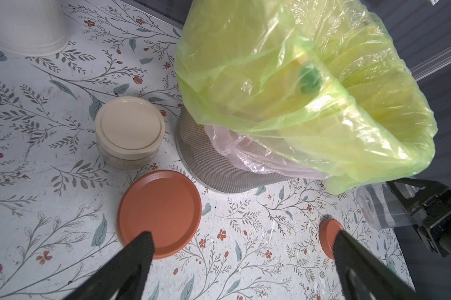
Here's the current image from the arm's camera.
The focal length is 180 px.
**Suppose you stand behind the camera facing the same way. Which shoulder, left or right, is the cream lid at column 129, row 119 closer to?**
Left.

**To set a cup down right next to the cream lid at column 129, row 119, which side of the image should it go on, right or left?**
Left.

